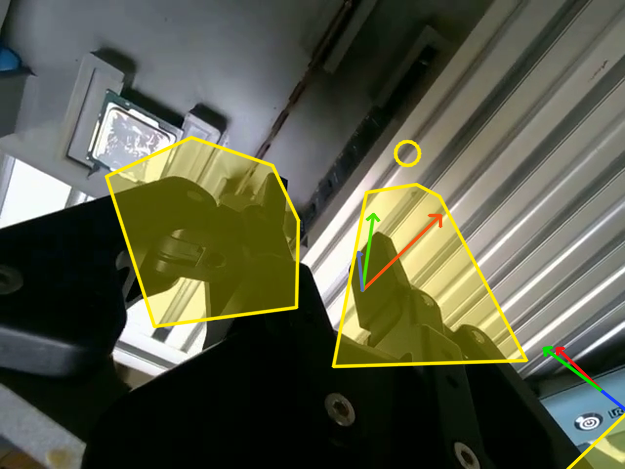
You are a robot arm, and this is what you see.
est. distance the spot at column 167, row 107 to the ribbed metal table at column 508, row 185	18.1 cm.
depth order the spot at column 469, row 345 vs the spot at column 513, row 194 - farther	The spot at column 513, row 194.
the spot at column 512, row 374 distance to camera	9.7 cm.
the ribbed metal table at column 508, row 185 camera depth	20.9 cm.
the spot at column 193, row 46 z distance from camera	17.1 cm.
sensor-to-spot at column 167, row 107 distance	18.4 cm.
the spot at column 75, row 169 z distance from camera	19.0 cm.
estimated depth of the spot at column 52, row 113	18.5 cm.
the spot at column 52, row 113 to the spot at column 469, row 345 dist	20.7 cm.
